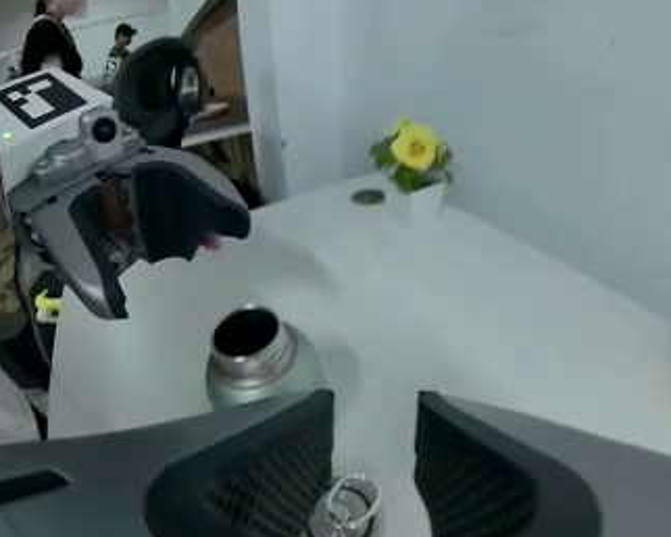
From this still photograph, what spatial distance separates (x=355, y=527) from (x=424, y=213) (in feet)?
1.297

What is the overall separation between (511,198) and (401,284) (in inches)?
12.71

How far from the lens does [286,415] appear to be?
0.093 meters

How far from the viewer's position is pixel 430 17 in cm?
49.7

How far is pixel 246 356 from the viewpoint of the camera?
6.32 inches

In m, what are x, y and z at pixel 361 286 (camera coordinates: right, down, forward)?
(0.031, 0.022, 0.377)

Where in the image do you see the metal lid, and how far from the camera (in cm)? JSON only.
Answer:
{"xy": [340, 513], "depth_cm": 19.4}

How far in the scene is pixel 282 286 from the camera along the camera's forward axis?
39.2 cm

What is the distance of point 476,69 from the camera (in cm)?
46.8

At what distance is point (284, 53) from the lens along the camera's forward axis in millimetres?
760

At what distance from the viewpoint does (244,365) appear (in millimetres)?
161

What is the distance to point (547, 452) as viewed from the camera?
60 millimetres

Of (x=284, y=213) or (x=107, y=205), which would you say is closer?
(x=107, y=205)

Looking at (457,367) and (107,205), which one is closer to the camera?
(107,205)

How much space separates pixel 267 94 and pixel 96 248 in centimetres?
90.4

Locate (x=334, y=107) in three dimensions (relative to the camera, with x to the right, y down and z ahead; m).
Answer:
(-0.013, -0.496, 0.901)

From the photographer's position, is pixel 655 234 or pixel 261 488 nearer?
pixel 261 488

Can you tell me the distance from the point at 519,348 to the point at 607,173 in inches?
12.32
